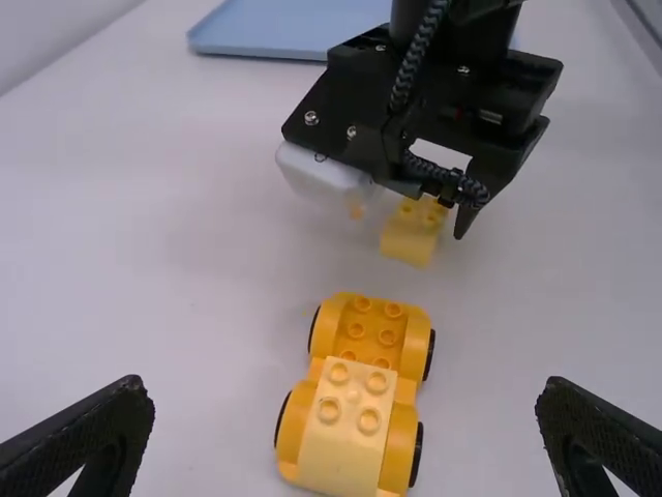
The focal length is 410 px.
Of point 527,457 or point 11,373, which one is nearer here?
point 527,457

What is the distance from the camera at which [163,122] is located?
0.371 m

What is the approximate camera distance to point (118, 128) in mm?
365

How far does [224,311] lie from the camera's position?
23.8cm

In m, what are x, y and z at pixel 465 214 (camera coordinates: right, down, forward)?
(0.070, -0.021, 0.223)

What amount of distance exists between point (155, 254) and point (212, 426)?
12.5 cm

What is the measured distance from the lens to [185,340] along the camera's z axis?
0.739ft

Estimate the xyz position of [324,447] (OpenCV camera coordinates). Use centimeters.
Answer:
(-0.6, 7.5, 15.3)

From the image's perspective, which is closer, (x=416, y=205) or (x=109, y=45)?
(x=416, y=205)

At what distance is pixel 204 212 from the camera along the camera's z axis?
0.292 metres

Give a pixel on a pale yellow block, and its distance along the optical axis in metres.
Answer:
[343, 446], 0.153 metres

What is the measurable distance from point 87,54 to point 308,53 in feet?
0.873

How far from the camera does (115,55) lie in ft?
1.533

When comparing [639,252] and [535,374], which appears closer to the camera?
[535,374]

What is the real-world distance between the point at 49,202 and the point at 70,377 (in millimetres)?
158

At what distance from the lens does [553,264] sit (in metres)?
0.258

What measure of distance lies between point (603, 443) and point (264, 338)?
0.587 feet

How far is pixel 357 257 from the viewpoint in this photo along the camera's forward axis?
26.3cm

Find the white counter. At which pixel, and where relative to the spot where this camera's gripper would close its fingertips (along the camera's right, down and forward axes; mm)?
(156,269), offset (-118, -23, 163)
